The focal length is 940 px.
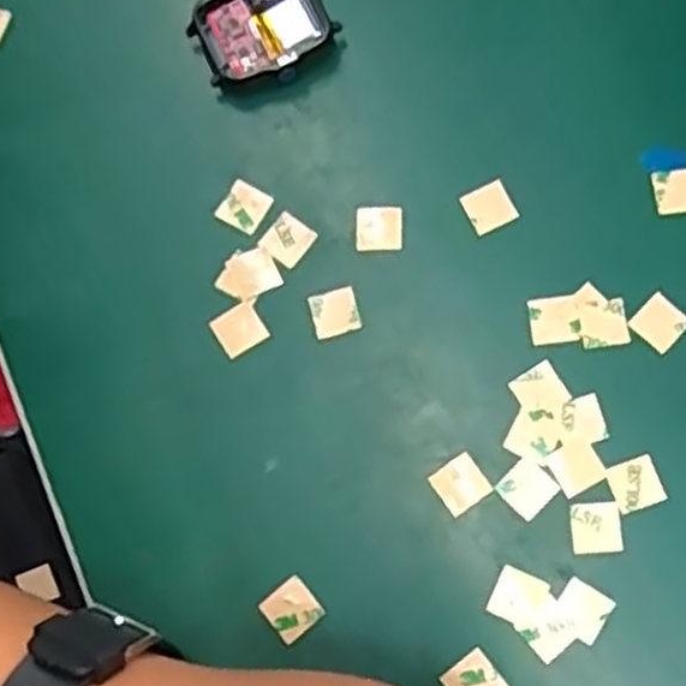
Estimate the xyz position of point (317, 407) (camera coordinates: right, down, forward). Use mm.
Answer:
(-8, 21, 306)

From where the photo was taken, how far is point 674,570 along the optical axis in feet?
0.918

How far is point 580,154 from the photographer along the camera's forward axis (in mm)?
323

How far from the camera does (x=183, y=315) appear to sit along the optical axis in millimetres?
321

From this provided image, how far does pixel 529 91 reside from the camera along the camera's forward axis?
333 millimetres

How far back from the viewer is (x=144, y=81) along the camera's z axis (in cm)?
34.7

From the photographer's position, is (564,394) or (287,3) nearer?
(564,394)

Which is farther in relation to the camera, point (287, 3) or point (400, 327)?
point (287, 3)

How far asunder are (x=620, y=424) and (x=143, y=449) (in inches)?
6.07

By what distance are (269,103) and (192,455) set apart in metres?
0.129

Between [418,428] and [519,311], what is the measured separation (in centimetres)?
5.1

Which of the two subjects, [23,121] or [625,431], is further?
[23,121]

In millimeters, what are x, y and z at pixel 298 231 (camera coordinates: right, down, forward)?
(-15, -38, 323)

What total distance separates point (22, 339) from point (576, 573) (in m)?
0.197

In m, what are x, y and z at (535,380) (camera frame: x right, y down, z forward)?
(0.062, 0.012, 0.301)

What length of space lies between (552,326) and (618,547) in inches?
2.92

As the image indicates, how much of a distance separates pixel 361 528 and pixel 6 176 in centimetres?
17.1

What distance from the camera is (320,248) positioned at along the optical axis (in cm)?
32.2

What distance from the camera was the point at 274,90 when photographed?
0.341m

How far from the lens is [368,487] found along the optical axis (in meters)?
0.297

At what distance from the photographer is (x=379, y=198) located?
326mm
